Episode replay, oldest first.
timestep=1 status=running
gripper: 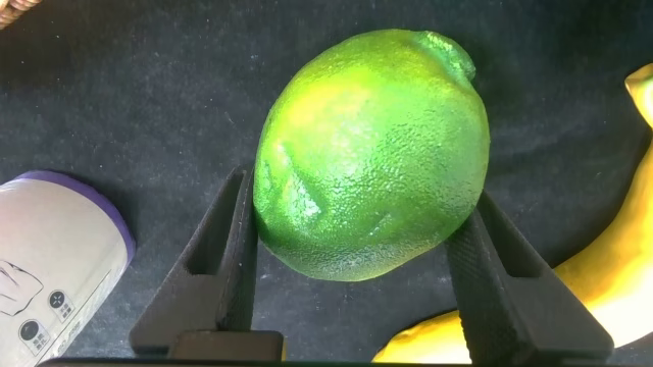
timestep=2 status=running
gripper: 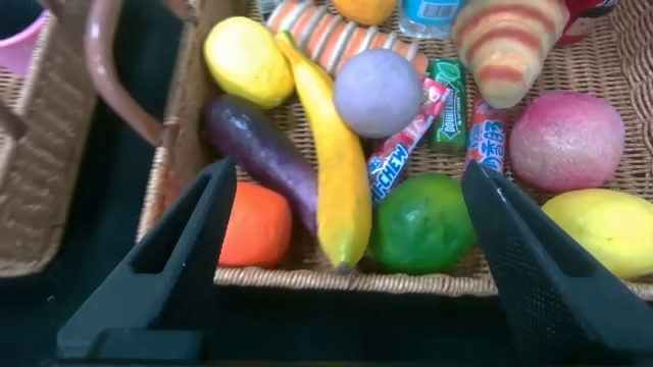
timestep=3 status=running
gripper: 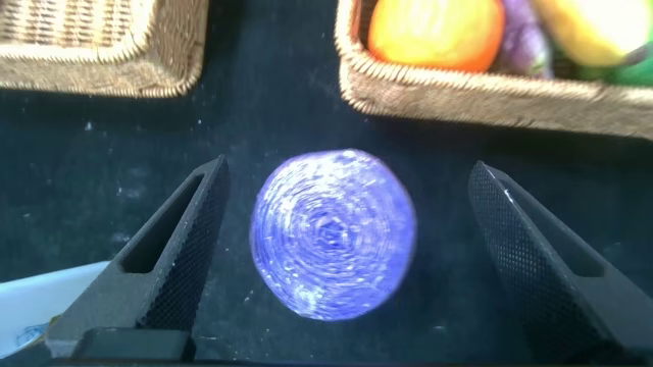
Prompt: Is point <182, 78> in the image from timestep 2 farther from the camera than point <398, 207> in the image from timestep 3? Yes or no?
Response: Yes

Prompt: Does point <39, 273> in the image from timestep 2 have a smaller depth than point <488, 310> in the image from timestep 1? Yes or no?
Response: No

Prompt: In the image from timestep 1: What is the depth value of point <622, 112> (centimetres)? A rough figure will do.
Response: Approx. 11 centimetres

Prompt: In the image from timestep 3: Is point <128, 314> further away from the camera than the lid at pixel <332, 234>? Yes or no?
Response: No

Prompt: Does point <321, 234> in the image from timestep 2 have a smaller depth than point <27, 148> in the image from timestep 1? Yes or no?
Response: No

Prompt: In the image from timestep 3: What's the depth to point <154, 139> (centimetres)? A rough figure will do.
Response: Approx. 25 centimetres

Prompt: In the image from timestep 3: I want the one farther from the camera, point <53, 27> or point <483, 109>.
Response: Point <53, 27>

